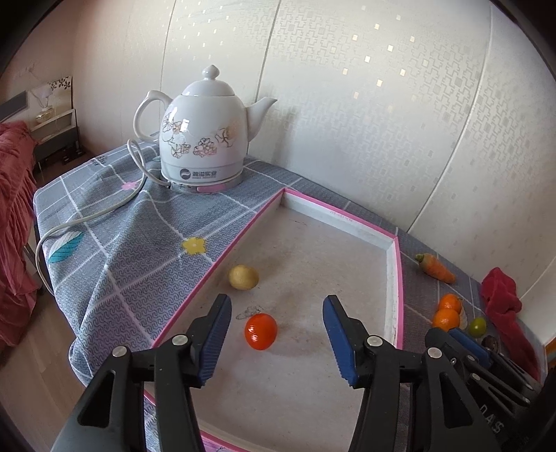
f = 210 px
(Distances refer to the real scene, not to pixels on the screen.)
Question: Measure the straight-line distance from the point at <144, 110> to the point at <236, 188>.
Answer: 583 mm

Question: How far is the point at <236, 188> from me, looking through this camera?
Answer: 341 mm

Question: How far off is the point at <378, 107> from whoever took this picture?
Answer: 277 mm

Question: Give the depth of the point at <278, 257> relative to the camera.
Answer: 247 mm

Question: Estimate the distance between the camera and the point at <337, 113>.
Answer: 320 mm

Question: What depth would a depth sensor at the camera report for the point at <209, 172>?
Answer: 294 mm

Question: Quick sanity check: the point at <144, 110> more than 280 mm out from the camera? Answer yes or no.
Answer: yes

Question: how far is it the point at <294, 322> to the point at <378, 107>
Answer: 350 mm

